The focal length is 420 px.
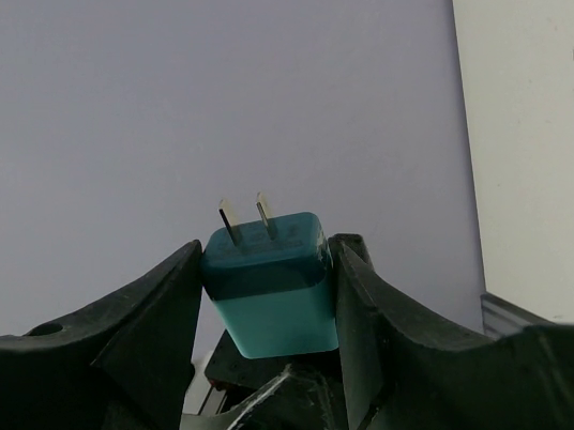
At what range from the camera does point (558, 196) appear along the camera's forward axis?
482 millimetres

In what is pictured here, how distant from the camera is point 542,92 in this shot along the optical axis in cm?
47.8

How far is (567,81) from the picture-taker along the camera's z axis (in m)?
0.44

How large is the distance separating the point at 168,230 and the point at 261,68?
0.922 feet

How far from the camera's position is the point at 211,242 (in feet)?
0.48

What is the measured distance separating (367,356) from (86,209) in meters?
0.62

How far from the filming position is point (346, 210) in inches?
25.82

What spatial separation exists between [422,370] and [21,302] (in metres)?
0.72

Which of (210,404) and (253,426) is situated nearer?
(253,426)

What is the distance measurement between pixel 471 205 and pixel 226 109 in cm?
41.6

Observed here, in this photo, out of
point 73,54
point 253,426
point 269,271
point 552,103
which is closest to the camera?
point 269,271

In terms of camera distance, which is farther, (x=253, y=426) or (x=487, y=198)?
(x=487, y=198)

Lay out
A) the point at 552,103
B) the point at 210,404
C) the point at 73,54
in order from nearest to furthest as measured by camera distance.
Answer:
the point at 210,404
the point at 552,103
the point at 73,54

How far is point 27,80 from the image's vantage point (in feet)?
1.95

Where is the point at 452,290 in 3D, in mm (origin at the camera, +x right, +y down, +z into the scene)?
(267, 122, 684)

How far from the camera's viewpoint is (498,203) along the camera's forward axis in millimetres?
606

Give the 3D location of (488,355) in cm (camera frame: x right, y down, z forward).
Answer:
(1.9, 1.3, 3.9)

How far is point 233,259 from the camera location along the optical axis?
134mm

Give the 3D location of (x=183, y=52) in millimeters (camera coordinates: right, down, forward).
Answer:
(-153, -240, 613)

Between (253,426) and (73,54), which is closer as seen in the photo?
(253,426)

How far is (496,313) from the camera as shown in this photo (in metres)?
0.65

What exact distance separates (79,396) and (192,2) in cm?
65.3

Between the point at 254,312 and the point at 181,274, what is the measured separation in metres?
0.04
